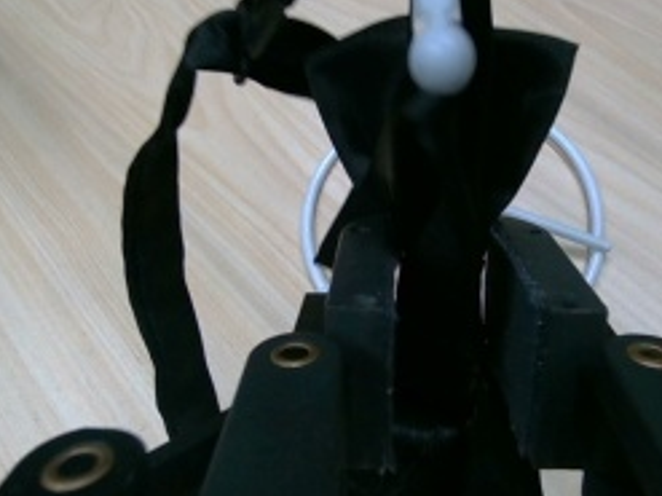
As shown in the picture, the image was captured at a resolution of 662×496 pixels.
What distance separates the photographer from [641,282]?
9.30 inches

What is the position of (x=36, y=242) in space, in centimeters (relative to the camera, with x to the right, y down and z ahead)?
(-14.3, -0.3, 29.9)

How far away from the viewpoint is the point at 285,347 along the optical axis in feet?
0.242

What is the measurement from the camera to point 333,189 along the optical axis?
279 mm

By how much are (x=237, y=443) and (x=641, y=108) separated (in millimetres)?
279

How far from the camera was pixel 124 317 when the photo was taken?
0.274 m

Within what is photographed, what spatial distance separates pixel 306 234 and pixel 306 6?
0.484 ft

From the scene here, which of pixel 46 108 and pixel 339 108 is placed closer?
pixel 339 108

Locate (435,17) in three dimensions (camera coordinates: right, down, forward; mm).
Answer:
(15, -33, 81)

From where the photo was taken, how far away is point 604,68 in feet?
0.924

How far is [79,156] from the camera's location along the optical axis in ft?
1.040

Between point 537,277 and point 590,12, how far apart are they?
277 mm

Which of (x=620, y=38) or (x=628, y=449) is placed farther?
(x=620, y=38)

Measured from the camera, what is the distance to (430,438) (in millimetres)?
93

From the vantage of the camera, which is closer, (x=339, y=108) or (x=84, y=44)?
(x=339, y=108)

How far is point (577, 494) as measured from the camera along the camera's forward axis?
0.209m

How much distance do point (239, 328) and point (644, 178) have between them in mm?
196
